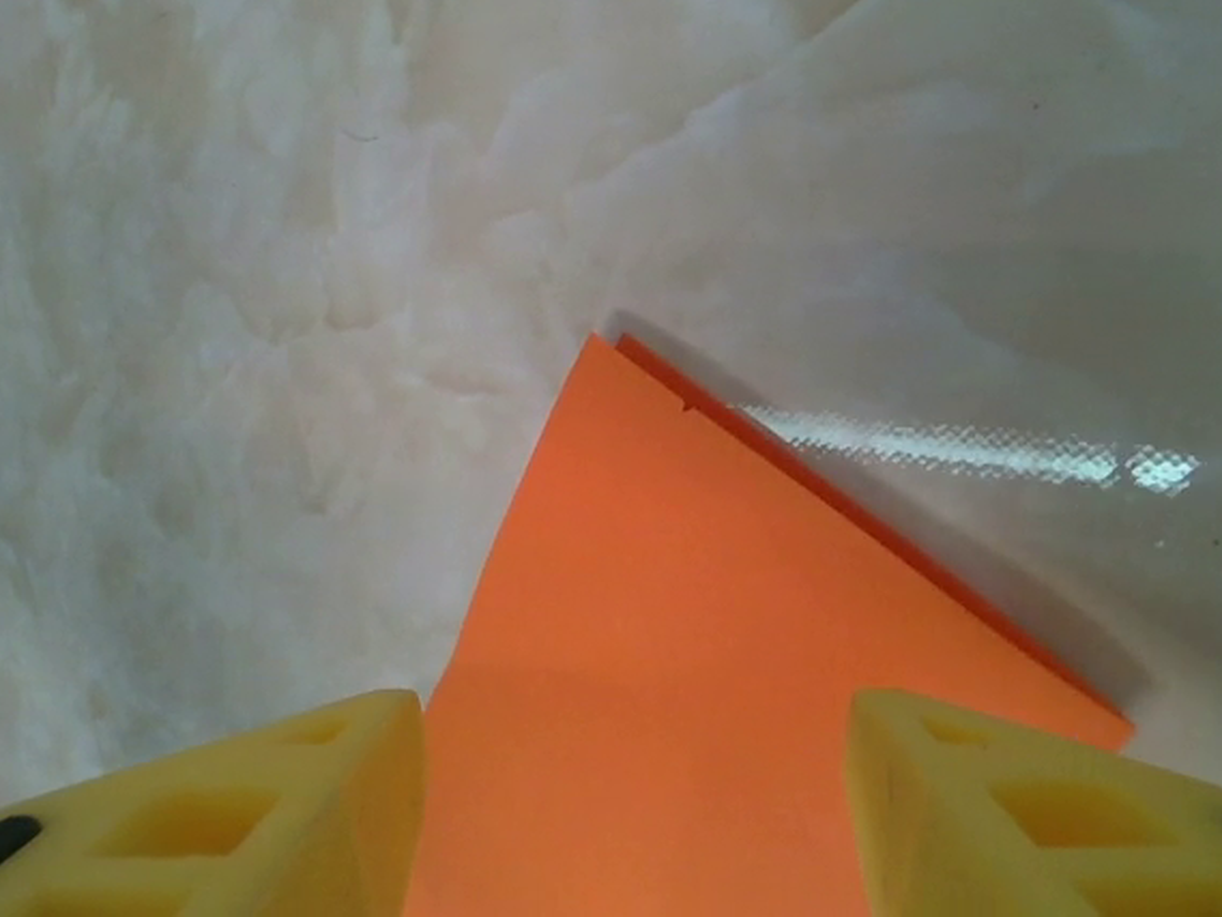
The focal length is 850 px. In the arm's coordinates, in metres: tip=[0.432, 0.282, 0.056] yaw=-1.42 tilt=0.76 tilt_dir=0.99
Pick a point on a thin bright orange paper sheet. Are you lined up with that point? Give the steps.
Thin bright orange paper sheet: at (681, 617)
Where the gripper would land if it went straight down: (804, 645)
Error right in the image ≈ -0.022 m
Error up in the image ≈ 0.001 m
Image right, in the arm's axes = (cos(yaw), sin(yaw)) = (cos(-1.42), sin(-1.42)) = (0.150, -0.989)
Image up, in the arm's axes = (-sin(yaw), cos(yaw)) = (0.989, 0.150)
Move = error right × image right + error up × image up = -0.022 × (0.150, -0.989) + 0.001 × (0.989, 0.150) = (-0.002, 0.022) m
Target = tip + move = (0.432, 0.282) + (-0.002, 0.022) = (0.430, 0.304) m
Distance to move = √((-0.002)² + 0.022²) = 0.022 m
Lined up (within 0.02 m)? 0.022 ≥ 0.02, so no
